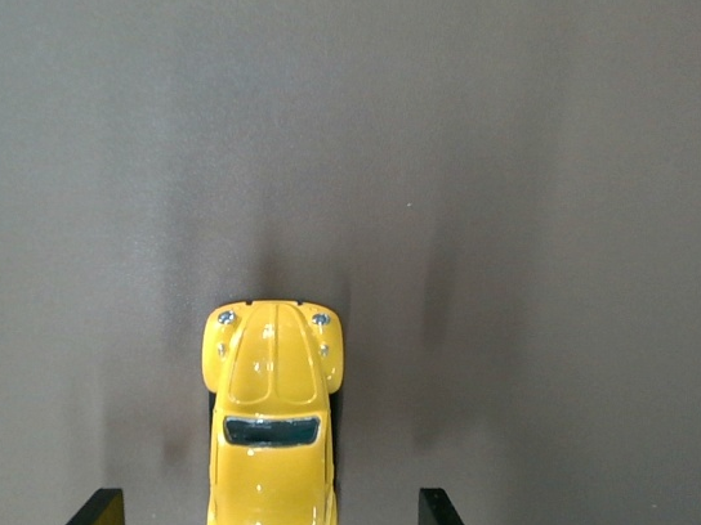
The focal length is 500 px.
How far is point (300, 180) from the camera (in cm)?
17.6
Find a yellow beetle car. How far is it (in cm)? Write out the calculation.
Position in the image: (272, 351)
Edge pixels: (210, 449), (333, 449)
Size in the image = 333 - 210 = 123 px
True size: about 3.8 cm
Depth = focal length * true size / size in the image = 500 * 3.8 / 123 = 15.4 cm
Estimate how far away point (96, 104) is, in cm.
16.9
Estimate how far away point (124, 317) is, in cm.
17.9
